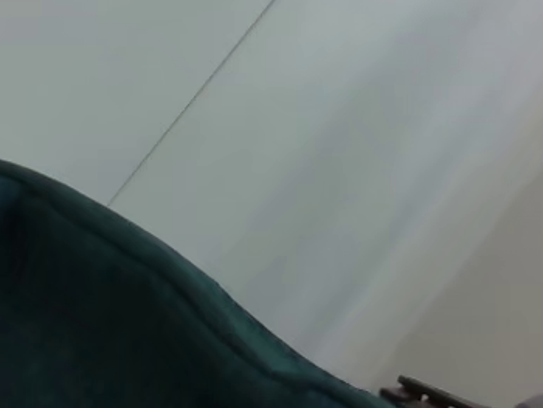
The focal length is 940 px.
**Question:** The spot at pixel [352, 366] closer than the spot at pixel [467, 3]? (yes/no)
**Answer:** no

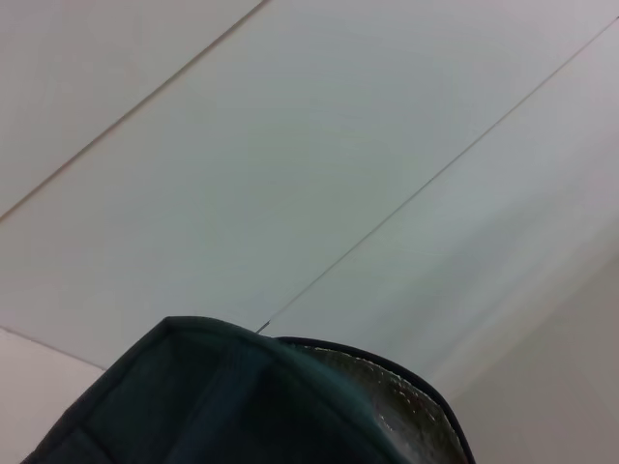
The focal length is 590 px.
**Question:** The spot at pixel [521, 369] closer than the spot at pixel [309, 298]? (yes/no)
**Answer:** no

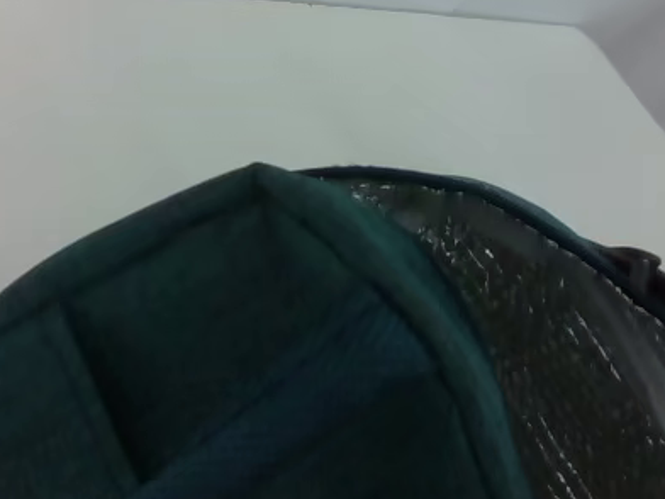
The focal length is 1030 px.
**Question:** The spot at pixel [233, 0] closer than the spot at pixel [643, 84]? (yes/no)
**Answer:** yes

